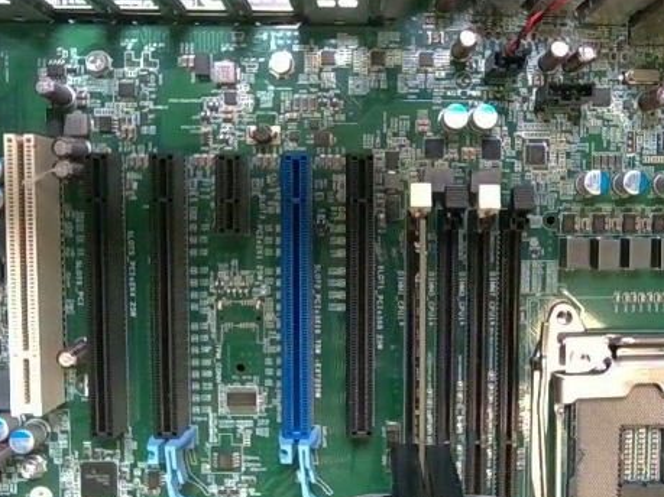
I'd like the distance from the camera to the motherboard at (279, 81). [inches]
It's 7 in away.
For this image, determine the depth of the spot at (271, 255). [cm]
The depth is 19 cm.
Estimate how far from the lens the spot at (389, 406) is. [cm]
The spot at (389, 406) sits about 19 cm away.
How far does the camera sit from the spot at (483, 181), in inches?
7 in from the camera.
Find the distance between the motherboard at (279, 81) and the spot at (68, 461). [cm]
My estimate is 14 cm.
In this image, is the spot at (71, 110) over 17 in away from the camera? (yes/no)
No
